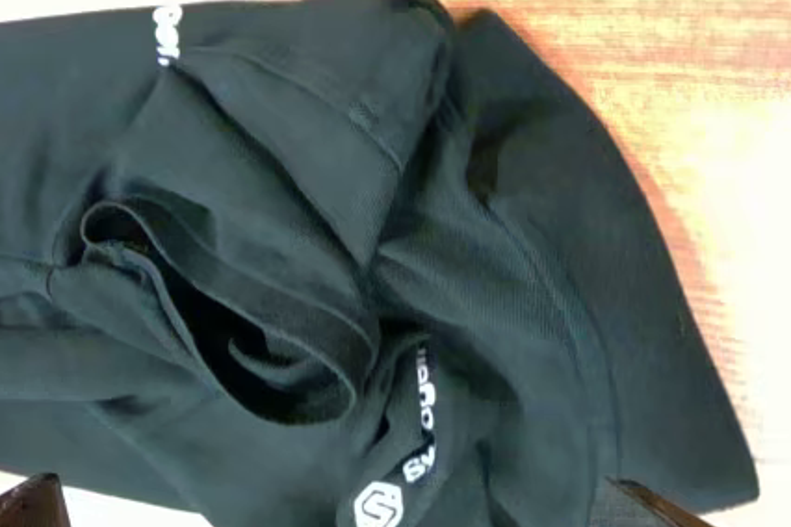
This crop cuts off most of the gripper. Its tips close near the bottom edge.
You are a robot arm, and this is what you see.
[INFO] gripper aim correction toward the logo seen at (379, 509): right: 11 mm, then down: 72 mm
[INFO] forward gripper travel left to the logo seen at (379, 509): 72 mm
